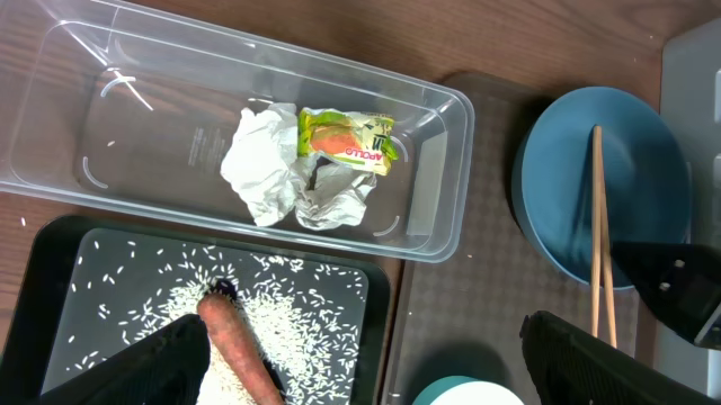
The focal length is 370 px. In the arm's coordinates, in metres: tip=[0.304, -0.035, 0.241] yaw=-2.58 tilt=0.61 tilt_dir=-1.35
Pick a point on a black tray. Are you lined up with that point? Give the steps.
Black tray: at (36, 321)
Where the gripper would land if lowered straight down: (299, 268)
Offset right in the image ≈ -0.200 m
Offset up in the image ≈ -0.041 m
Image right, in the arm's axes = (cos(yaw), sin(yaw)) = (cos(-2.58), sin(-2.58)) = (-0.846, -0.533)
Image up, in the arm's axes = (-sin(yaw), cos(yaw)) = (0.533, -0.846)
Move = offset right · image right + offset up · image up = -0.200 · (-0.846, -0.533) + (-0.041) · (0.533, -0.846) = (0.147, 0.141) m
New position = tip + move = (0.304, -0.035) + (0.147, 0.141) = (0.451, 0.106) m
Length of the move = √(0.147² + 0.141²) = 0.204 m
Lined up (within 0.02 m)? 0.204 ≥ 0.02, so no
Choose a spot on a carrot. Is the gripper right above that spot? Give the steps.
Carrot: at (231, 336)
Where the gripper would land if lowered straight down: (299, 268)
Offset right in the image ≈ -0.054 m
Offset up in the image ≈ -0.054 m
Image right, in the arm's axes = (cos(yaw), sin(yaw)) = (cos(-2.58), sin(-2.58)) = (-0.846, -0.533)
Image up, in the arm's axes = (-sin(yaw), cos(yaw)) = (0.533, -0.846)
Move = offset right · image right + offset up · image up = -0.054 · (-0.846, -0.533) + (-0.054) · (0.533, -0.846) = (0.017, 0.074) m
New position = tip + move = (0.304, -0.035) + (0.017, 0.074) = (0.321, 0.039) m
Length of the move = √(0.017² + 0.074²) = 0.076 m
Lined up (within 0.02 m)? 0.076 ≥ 0.02, so no
